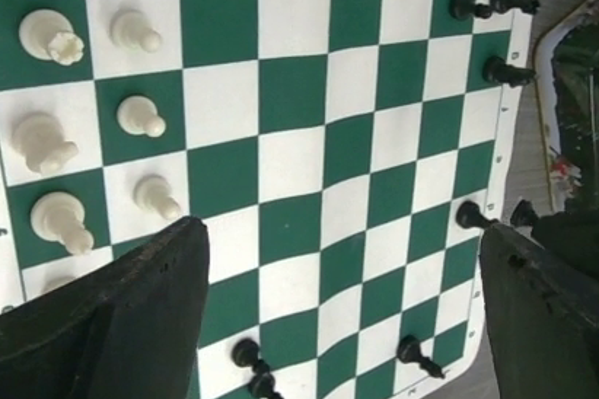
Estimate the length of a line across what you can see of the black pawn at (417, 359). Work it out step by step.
Actual size ~ 3.4 cm
Edge pixels: (400, 342), (436, 378)
Apparent size = sqrt((436 - 400)**2 + (378 - 342)**2) = 51 px
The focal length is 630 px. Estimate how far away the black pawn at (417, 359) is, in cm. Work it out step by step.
Distance from the camera = focal length * actual size / apparent size = 630 * 3.4 / 51 = 42.0 cm
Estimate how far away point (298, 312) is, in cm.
35.9
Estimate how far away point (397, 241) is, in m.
0.40
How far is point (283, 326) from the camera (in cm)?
35.6
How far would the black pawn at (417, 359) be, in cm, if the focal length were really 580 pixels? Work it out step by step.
Distance from the camera = focal length * actual size / apparent size = 580 * 3.4 / 51 = 38.7 cm
